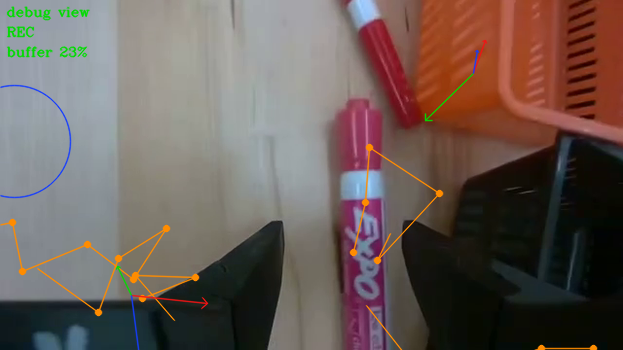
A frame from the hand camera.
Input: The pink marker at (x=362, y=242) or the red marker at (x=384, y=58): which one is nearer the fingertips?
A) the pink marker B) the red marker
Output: A)
